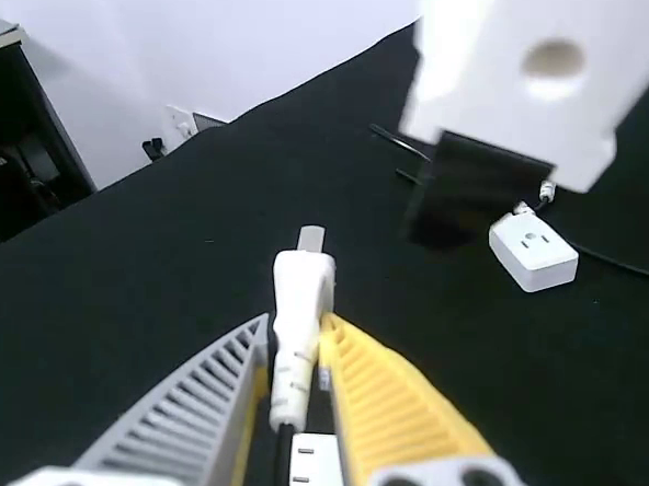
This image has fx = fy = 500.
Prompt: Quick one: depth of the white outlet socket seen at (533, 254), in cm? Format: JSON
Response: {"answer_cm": 28.6}

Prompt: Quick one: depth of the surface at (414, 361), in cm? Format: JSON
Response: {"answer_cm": 26.9}

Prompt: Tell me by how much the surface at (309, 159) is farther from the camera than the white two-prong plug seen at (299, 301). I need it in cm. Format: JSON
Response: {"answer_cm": 34.1}

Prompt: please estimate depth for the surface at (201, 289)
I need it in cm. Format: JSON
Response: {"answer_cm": 34.2}

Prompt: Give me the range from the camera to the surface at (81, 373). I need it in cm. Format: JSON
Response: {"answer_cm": 29.9}

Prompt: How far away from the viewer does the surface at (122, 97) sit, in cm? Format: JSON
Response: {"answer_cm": 155.4}

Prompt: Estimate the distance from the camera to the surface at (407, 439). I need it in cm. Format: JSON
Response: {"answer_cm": 8.6}

